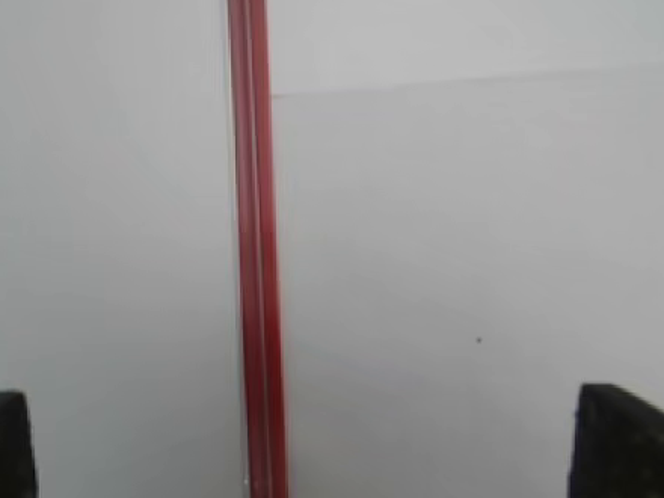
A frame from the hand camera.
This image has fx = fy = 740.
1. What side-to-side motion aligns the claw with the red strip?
0.5 inches left
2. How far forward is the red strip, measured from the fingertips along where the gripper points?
3.4 inches
